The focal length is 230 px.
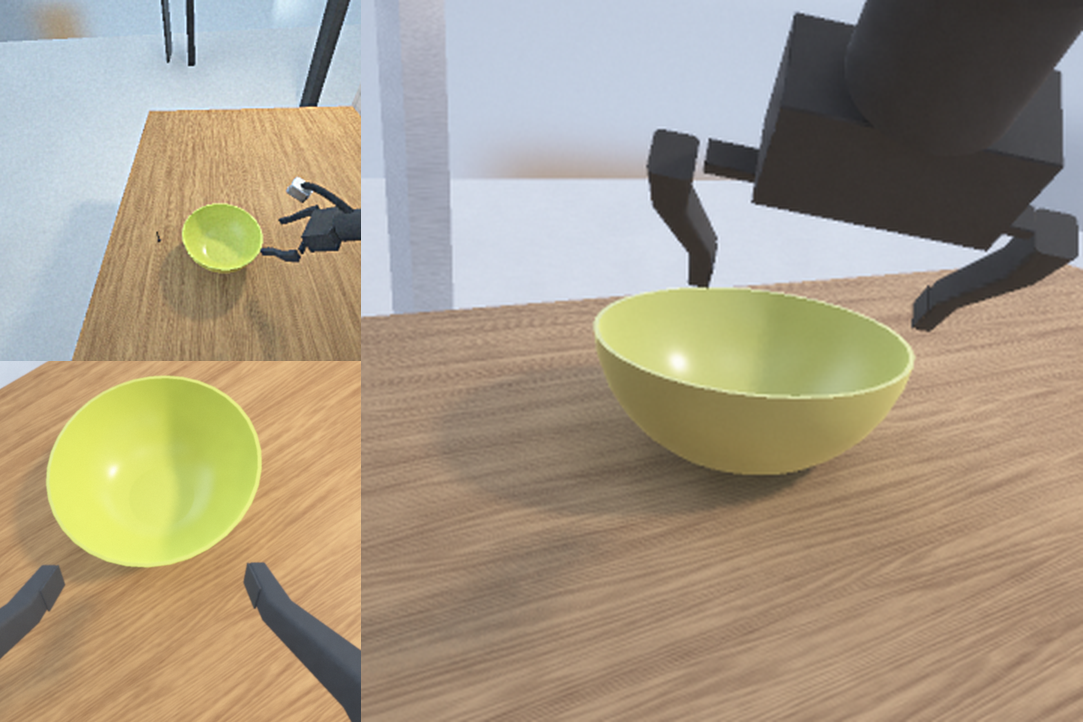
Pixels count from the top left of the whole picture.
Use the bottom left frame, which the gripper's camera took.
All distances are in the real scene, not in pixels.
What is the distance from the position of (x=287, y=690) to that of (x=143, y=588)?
167 mm

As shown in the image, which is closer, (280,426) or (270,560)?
(270,560)

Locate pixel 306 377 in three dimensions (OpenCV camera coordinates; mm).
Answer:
(166, -217, 310)

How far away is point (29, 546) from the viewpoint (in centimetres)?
27.4

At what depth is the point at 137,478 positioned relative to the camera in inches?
11.16

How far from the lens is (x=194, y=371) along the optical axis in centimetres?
32.8

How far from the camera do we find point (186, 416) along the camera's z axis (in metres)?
0.26

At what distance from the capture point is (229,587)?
0.802ft

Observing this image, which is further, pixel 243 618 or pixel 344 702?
pixel 243 618

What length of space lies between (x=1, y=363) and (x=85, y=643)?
174.1 centimetres

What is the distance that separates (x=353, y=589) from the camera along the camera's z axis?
236 millimetres

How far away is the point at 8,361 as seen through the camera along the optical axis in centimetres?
123.9

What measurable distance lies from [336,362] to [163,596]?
1.244 feet

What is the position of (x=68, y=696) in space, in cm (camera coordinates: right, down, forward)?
(-11.4, 15.6, 22.7)

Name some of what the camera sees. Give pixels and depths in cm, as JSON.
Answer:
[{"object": "bowl", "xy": [153, 471], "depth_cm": 28.5}]

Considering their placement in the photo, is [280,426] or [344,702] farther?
[280,426]

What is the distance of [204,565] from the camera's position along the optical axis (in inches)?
9.94

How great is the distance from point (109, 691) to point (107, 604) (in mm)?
84
